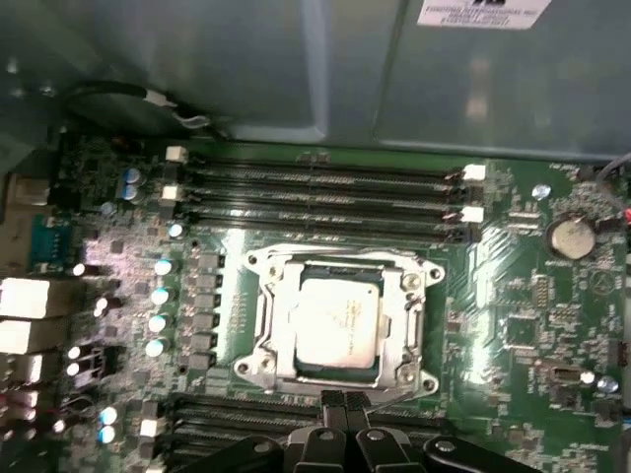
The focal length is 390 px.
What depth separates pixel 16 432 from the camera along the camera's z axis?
0.634 ft

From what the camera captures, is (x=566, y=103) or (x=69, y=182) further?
(x=69, y=182)

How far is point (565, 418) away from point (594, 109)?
146 millimetres

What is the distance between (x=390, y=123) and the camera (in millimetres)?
177

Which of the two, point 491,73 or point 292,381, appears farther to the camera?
point 292,381

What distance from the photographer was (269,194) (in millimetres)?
206

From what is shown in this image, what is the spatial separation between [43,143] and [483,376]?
23.4 centimetres

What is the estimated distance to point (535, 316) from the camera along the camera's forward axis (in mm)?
196

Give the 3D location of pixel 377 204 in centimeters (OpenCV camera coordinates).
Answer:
(3.2, -1.9, 20.3)

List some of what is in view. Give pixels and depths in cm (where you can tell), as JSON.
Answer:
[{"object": "thin wire lever", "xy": [325, 252]}, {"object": "round coin battery", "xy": [571, 237], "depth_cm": 19.2}, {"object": "cpu cover", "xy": [413, 308], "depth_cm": 19.3}]

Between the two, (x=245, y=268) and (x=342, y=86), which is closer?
(x=342, y=86)

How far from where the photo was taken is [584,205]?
0.654ft

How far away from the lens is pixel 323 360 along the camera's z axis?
0.192 metres

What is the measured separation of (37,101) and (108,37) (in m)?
0.058

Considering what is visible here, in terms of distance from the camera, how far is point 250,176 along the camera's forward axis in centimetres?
20.7

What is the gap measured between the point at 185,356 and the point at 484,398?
0.154 metres

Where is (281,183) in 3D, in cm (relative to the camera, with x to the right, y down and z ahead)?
(-1.8, -3.0, 20.4)

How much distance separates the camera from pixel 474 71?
12.8cm
